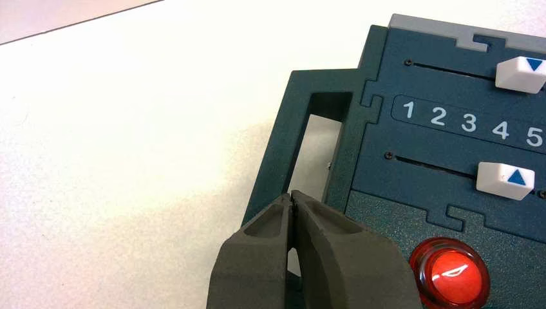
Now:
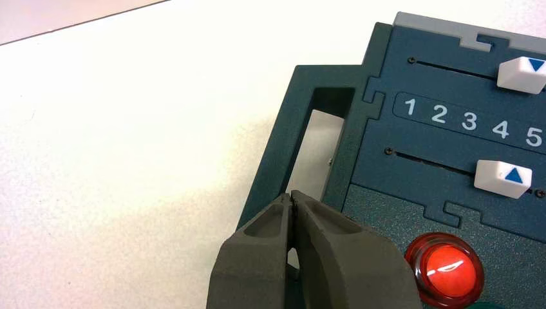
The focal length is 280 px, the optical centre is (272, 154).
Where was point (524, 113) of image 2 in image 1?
[523, 113]
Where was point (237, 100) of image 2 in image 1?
[236, 103]
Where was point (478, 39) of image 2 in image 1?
[474, 39]
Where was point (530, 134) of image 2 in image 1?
[530, 134]
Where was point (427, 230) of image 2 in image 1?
[430, 235]
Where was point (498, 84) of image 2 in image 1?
[496, 84]
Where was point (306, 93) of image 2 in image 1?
[303, 98]
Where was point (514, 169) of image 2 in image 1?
[517, 171]
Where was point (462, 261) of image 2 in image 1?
[467, 266]
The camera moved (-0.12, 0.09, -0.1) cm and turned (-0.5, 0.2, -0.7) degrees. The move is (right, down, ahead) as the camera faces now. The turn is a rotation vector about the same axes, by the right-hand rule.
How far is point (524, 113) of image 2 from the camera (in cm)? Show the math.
Match in image 1: (523, 113)
Lens distortion: small
Without the rotation = (523, 113) rotated by (0.5, -0.2, 0.7) degrees = (522, 114)
Shift in x = 522 - 524 = -2 px, too small to triangulate
Estimated depth ~ 14.2 cm
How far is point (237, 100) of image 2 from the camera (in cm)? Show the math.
Match in image 1: (236, 103)
Lens distortion: small
Without the rotation = (236, 103) rotated by (0.5, -0.2, 0.7) degrees = (236, 100)
Shift in x = 236 - 237 = -1 px, too small to triangulate
Estimated depth ~ 25.4 cm
